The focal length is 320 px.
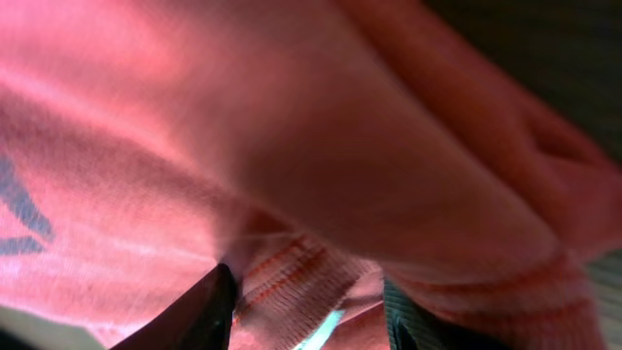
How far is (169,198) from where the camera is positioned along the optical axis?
0.330ft

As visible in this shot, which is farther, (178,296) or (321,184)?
(178,296)

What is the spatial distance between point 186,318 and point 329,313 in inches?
1.86

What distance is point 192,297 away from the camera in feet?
0.239

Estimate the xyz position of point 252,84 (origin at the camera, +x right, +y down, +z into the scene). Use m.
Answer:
(-0.013, -0.021, 0.075)

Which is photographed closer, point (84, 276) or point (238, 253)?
point (238, 253)

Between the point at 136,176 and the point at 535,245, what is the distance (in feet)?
0.368

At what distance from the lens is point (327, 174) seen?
7.7 centimetres

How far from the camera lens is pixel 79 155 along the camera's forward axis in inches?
4.18

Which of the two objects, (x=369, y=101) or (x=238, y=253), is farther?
(x=238, y=253)

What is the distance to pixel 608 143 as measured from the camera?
0.066 meters

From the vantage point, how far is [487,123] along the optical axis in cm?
6.8

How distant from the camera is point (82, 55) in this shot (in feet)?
0.292

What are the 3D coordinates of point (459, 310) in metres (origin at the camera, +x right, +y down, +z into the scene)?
(0.035, 0.031, 0.072)

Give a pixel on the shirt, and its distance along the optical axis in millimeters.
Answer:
(244,127), 80 millimeters

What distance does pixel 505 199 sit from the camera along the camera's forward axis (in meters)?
0.070

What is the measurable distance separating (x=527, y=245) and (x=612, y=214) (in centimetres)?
2.0

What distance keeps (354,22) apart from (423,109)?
0.024 metres
